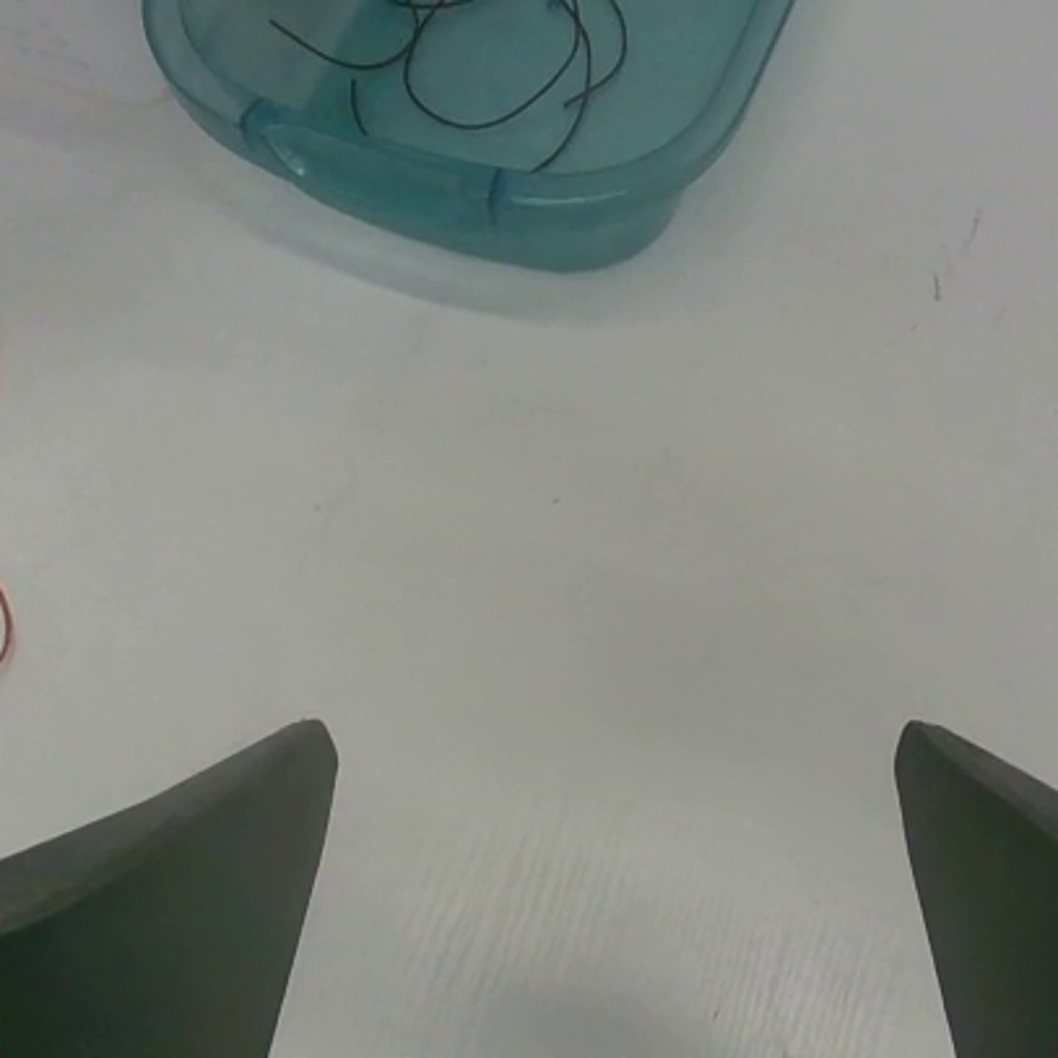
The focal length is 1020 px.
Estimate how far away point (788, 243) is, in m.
0.463
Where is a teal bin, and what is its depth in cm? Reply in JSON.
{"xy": [521, 131], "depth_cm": 47.9}
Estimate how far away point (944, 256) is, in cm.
46.2
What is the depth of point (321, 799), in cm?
14.9
